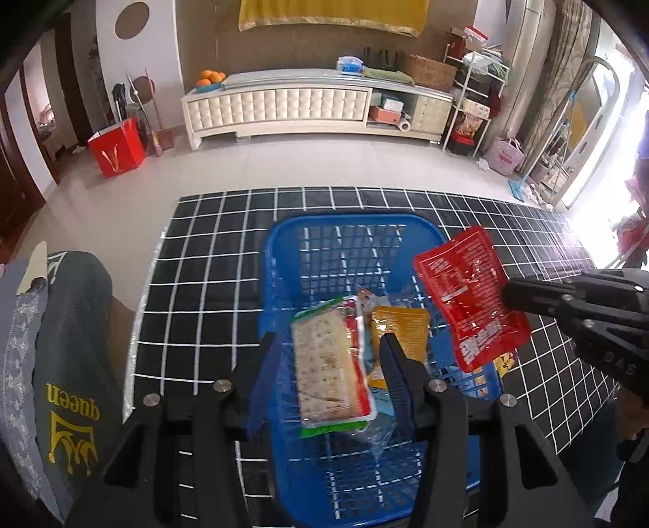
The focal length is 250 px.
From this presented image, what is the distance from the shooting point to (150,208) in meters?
1.02

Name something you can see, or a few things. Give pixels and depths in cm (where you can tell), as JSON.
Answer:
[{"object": "cracker pack", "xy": [325, 366], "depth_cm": 22.2}, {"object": "red snack packet", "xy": [467, 293], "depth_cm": 14.7}, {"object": "blue plastic basket", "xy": [349, 221], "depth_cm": 23.5}, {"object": "orange packet", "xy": [402, 329], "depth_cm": 24.3}, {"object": "grey cushioned seat", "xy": [69, 366]}]

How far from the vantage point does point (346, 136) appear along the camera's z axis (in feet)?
4.75

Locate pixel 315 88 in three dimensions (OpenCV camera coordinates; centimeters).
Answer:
(-7.5, -104.6, 113.1)

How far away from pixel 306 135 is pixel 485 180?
1.24 m

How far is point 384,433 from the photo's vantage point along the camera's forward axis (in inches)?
8.31

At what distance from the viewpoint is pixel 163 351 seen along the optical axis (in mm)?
261

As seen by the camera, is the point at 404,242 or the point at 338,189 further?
the point at 338,189

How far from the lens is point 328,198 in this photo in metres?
0.43

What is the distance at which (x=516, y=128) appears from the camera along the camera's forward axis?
4.162 feet

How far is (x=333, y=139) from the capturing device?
1411 millimetres

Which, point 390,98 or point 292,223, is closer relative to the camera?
point 292,223

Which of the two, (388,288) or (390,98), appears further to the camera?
(390,98)

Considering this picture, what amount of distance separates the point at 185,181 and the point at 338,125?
0.97 m

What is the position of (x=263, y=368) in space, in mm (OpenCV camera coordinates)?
(-25, 37, 88)

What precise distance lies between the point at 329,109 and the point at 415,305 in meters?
1.42

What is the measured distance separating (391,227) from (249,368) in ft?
0.67

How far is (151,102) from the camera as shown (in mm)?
1109
